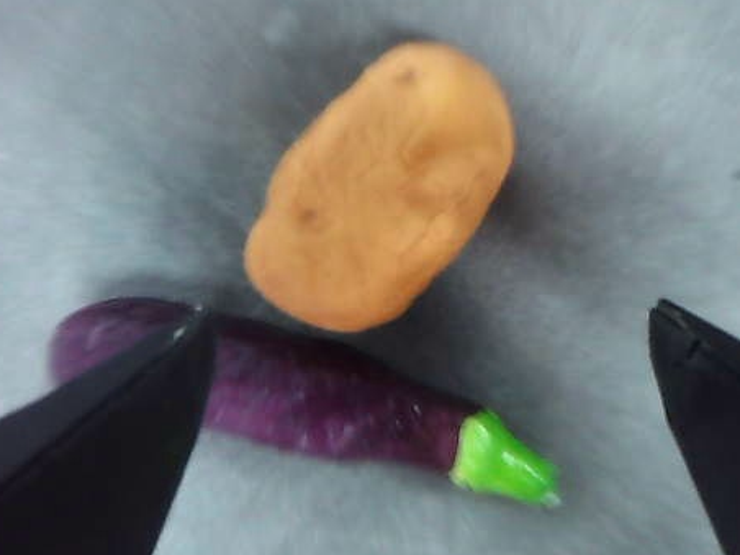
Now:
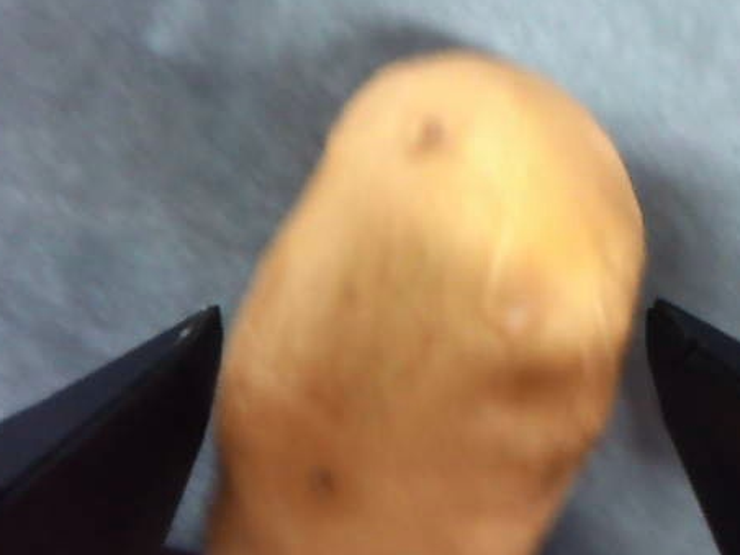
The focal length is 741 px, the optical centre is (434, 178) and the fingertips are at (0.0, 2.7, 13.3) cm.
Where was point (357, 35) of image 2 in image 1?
[381, 36]
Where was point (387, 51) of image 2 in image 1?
[398, 45]
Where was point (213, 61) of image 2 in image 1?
[299, 47]
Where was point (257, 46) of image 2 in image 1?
[325, 40]
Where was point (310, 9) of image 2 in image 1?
[357, 20]
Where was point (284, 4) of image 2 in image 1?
[342, 17]
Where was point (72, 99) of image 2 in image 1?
[219, 65]
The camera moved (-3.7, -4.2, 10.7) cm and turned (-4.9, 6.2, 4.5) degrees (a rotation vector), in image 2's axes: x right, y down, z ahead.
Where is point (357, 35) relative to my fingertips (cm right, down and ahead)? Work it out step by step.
Same point in image 1: (381, 36)
Lens distortion: small
With the camera's turn undone = (381, 36) rotated by (4.9, -6.2, -4.5) degrees = (284, -26)
Disparity in x = 284 - 357 = -73 px
Pixels from centre = 284 - 434 = -150 px
Depth = (focal length × move right - pixels from centre × move ahead) / disparity = (741 × (-3.7) - (-150) × 10.7) / (-73) = (-2741.7 - (-1605)) / (-73) = -1136.7 / (-73) = 15.6 cm
Right of the camera = (x - centre x) × depth / focal length = (357 - 434) × 15.6 / 741 = -1.6 cm
Down from the camera = (y - centre y) × depth / focal length = (35 - 178) × 15.6 / 741 = -3.0 cm
Offset = (right, down, depth) - fingertips = (-1.6, -3.0, 15.6) - (0.0, 2.7, 13.3) = (-1.6, -5.7, 2.3) cm
Between the fingers? no
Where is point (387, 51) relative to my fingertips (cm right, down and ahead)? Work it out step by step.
Same point in image 1: (398, 45)
Lens distortion: small
With the camera's turn undone = (398, 45) rotated by (4.9, -6.2, -4.5) degrees = (302, -17)
Disparity in x = 302 - 387 = -85 px
Pixels from centre = 302 - 434 = -132 px
Depth = (focal length × move right - pixels from centre × move ahead) / disparity = (741 × (-3.7) - (-132) × 10.7) / (-85) = (-2741.7 - (-1412.4)) / (-85) = -1329.3 / (-85) = 15.6 cm
Right of the camera = (x - centre x) × depth / focal length = (387 - 434) × 15.6 / 741 = -1.0 cm
Down from the camera = (y - centre y) × depth / focal length = (51 - 178) × 15.6 / 741 = -2.7 cm
Offset = (right, down, depth) - fingertips = (-1.0, -2.7, 15.6) - (0.0, 2.7, 13.3) = (-1.0, -5.4, 2.3) cm
Between the fingers? no
